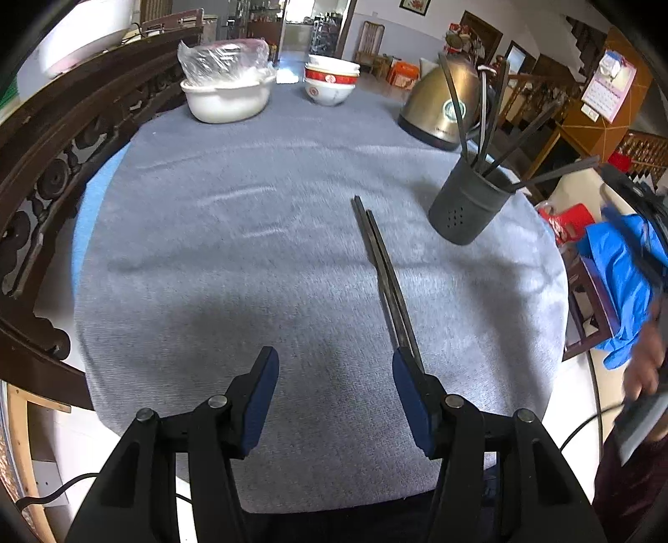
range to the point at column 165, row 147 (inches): 11.8
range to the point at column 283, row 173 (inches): 12.0
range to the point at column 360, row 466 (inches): 6.0
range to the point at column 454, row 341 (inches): 8.9
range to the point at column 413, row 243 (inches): 11.2
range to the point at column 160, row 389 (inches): 5.9
